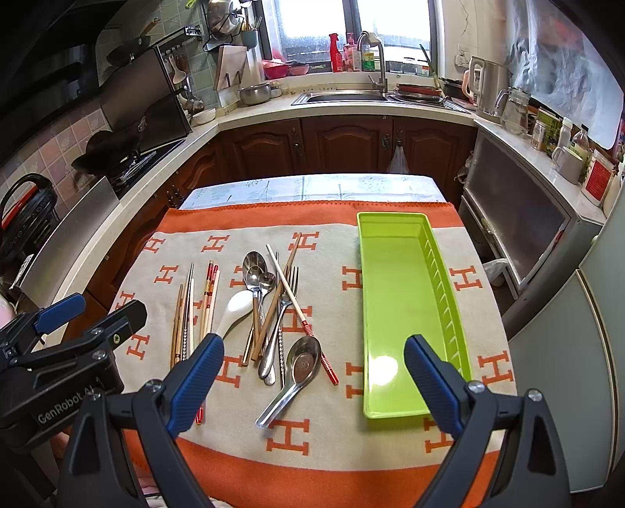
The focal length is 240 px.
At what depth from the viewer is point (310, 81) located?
3.349 feet

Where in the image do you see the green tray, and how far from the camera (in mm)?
[399, 293], 304 mm

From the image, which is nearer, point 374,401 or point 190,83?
point 374,401

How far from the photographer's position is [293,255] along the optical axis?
1.207ft

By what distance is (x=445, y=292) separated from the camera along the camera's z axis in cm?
26.5

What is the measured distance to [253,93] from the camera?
2.920 ft

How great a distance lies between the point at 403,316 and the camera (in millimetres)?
282

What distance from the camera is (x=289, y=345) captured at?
0.28 metres

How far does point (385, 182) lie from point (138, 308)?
524mm

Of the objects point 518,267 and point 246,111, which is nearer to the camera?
point 518,267

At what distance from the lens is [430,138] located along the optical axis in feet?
2.49

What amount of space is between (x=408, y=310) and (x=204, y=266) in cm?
32.5

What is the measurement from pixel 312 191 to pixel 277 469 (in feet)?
1.62

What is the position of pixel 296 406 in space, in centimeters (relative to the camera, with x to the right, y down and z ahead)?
(-1.8, 14.7, 22.6)

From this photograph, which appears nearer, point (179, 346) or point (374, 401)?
point (374, 401)

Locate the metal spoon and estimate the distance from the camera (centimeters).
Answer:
[291, 377], 24.7 centimeters

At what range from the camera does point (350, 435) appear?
0.20 m

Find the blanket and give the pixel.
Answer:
[250,449]

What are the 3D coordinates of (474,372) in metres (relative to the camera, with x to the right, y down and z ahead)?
(0.192, 0.122, 0.218)

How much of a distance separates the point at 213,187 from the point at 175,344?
1.476 ft
